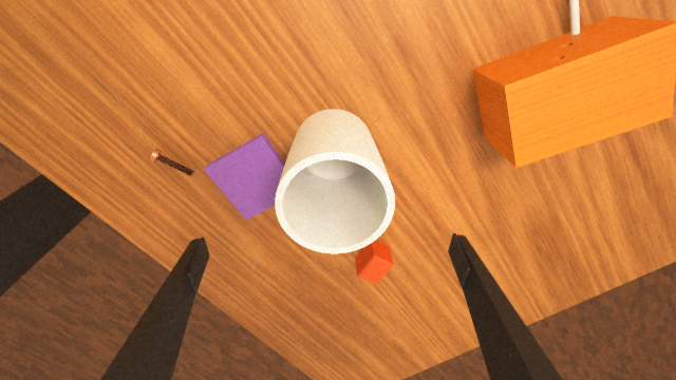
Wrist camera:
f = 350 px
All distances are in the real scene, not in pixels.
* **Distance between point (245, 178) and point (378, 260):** 5.5 in
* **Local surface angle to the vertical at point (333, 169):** 90°
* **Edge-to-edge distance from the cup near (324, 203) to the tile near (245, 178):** 0.4 in
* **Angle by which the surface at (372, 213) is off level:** 89°
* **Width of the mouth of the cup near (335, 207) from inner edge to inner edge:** 2.5 in
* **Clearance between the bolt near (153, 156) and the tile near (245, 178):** 0.4 in
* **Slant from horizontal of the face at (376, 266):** 1°
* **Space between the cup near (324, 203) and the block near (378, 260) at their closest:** 2.7 in
